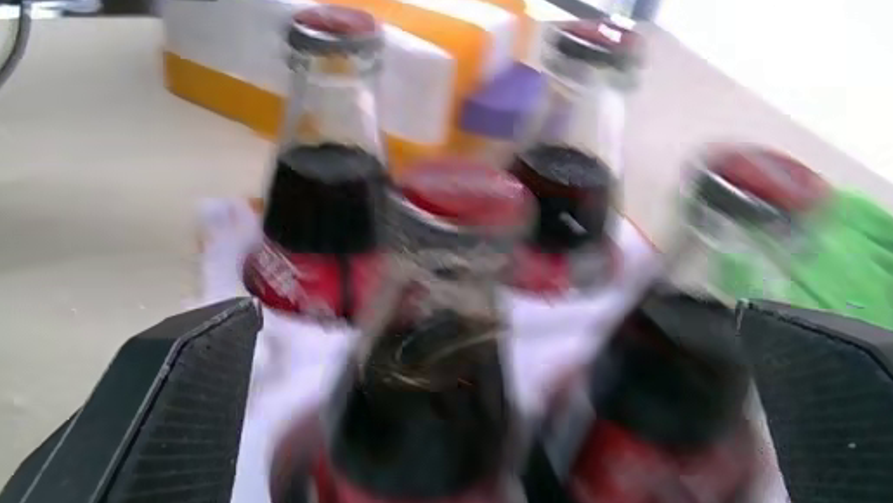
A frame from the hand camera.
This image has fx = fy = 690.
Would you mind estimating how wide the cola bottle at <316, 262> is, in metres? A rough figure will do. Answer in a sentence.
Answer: From the image, the width of the cola bottle at <316, 262> is estimated at 0.04 m.
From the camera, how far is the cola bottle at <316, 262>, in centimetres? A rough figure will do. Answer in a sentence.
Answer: From the viewpoint of this photo, the cola bottle at <316, 262> is 24 cm away.
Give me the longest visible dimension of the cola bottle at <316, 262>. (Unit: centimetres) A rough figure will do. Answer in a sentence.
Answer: Measured end to end, the cola bottle at <316, 262> is approximately 11 cm.
